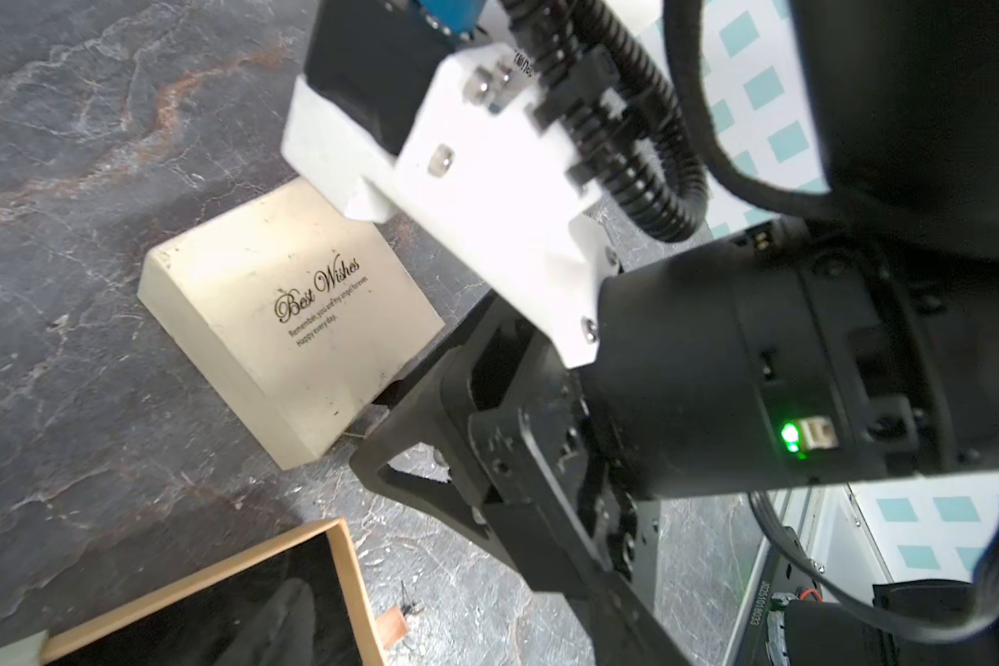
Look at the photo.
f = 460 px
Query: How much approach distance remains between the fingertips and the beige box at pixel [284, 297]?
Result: about 9cm
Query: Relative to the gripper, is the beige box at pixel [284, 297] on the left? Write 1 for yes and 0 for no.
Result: 1
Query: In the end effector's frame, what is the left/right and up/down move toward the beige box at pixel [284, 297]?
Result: left: 6cm / up: 3cm
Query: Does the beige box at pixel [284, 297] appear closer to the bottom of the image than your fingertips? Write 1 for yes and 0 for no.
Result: 0
